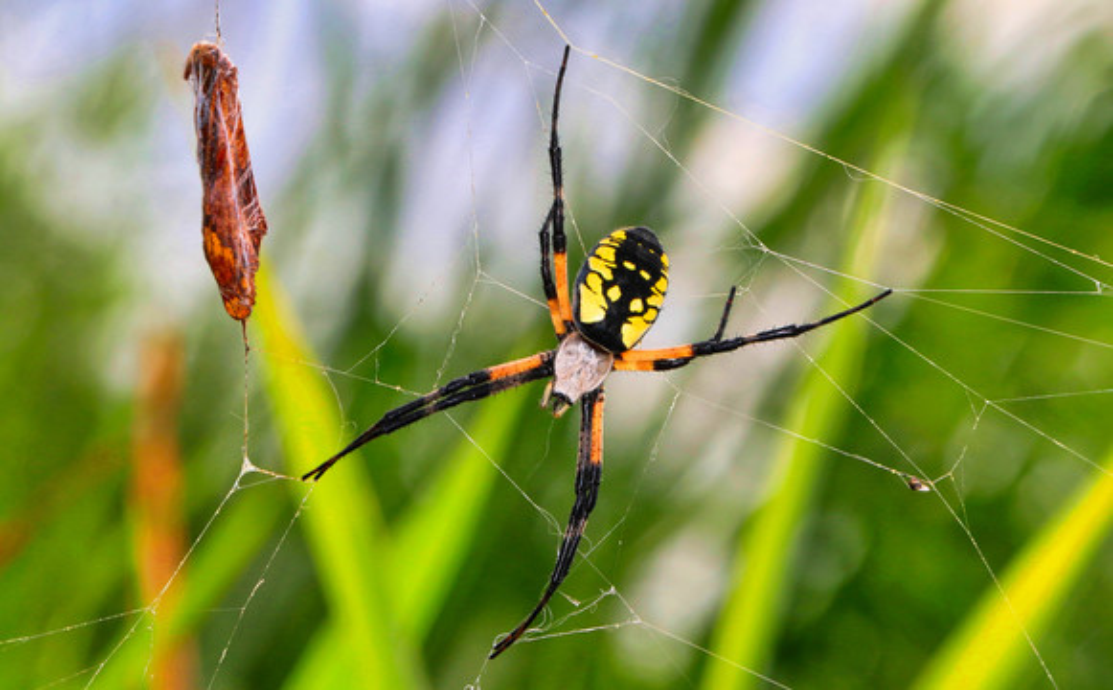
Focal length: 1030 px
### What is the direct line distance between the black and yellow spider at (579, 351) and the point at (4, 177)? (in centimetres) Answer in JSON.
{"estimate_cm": 7.2}

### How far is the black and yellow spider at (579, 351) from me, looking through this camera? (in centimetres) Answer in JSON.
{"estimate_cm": 12.6}

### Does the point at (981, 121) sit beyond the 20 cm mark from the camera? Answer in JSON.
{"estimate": false}

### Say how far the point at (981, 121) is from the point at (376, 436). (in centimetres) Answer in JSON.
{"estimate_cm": 7.6}

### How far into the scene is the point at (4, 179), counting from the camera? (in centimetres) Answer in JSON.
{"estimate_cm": 12.3}

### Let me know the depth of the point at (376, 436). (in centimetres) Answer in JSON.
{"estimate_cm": 11.4}

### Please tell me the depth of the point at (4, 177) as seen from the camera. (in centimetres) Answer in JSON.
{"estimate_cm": 12.4}

